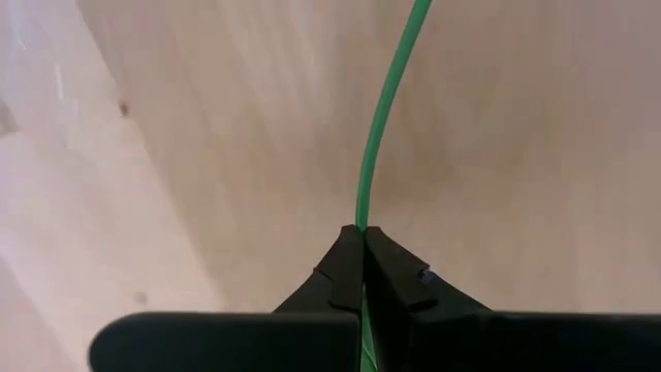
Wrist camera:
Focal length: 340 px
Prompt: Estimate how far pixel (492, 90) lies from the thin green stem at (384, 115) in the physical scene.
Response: I get 3.6 centimetres.

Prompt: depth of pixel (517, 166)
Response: 11.6 centimetres from the camera.

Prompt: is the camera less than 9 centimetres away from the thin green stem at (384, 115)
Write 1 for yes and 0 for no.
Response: 0

